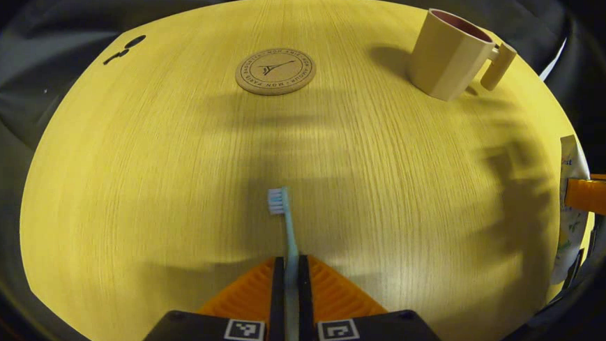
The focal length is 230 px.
The image puts the beige handled cup at (450, 52) at a depth of 16cm.
Checking the point at (243, 291) against the pale wood-grain counter at (139, 189), the farther from the camera turns out to be the pale wood-grain counter at (139, 189).
The image puts the point at (324, 304) at a depth of 9cm.
